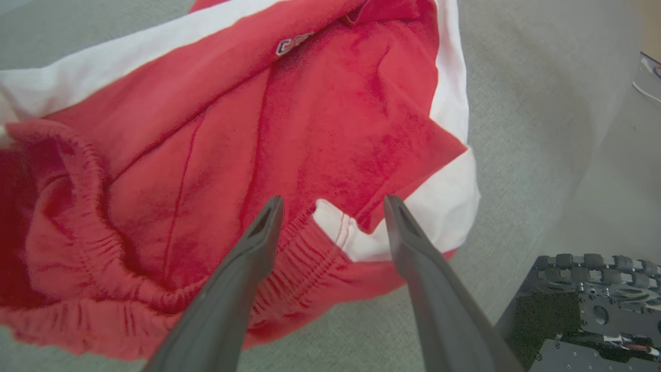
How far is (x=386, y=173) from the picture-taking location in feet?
0.485

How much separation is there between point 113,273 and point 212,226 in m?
0.045

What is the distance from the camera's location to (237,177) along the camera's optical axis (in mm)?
133

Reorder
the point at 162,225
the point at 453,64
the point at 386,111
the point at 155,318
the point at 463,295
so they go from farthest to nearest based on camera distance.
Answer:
the point at 453,64
the point at 386,111
the point at 162,225
the point at 155,318
the point at 463,295

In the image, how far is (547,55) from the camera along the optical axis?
22.4 centimetres

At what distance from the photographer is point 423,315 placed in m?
0.070

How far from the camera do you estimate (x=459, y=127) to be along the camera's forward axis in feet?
0.527

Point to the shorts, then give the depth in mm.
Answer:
(335, 103), 159 mm

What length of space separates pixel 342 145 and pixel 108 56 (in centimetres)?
15.0

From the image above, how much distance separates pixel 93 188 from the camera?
0.112 meters

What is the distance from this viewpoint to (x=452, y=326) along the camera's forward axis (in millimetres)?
61

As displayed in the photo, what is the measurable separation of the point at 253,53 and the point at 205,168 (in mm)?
73

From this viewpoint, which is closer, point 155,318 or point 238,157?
point 155,318

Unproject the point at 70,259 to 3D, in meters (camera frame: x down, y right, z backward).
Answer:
(0.028, -0.118, -0.106)

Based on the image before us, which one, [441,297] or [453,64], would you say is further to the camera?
[453,64]

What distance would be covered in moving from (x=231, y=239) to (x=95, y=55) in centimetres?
13.9

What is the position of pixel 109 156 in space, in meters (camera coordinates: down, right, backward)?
(-0.021, -0.113, -0.122)

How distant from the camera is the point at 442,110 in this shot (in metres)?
0.163
